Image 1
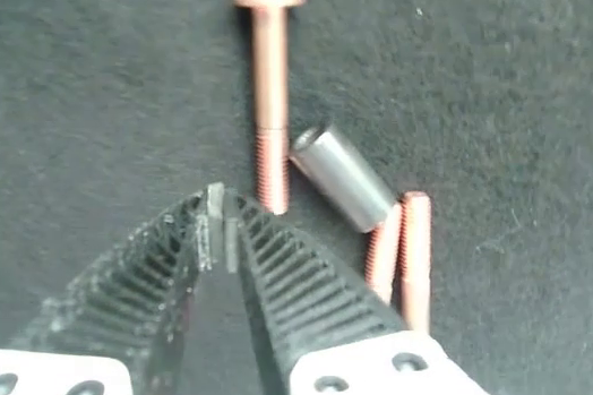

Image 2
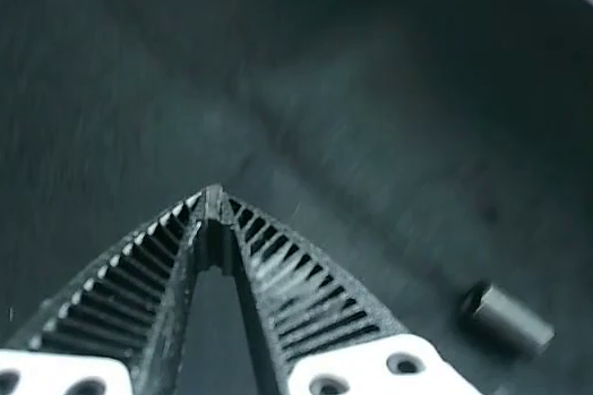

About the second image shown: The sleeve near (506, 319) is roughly 0.020 m across.
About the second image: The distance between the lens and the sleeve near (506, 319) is 0.222 m.
